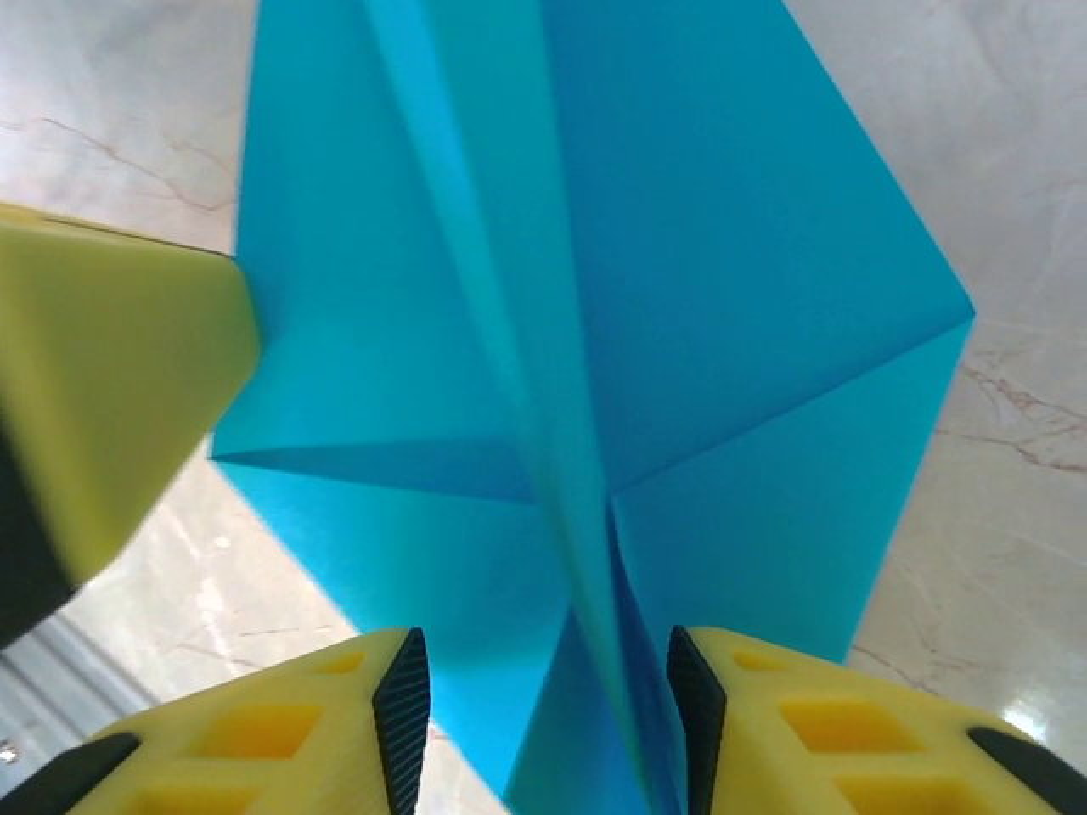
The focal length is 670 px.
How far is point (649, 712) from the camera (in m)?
0.103
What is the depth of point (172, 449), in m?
0.074
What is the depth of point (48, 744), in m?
0.247
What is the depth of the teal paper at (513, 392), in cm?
8.8
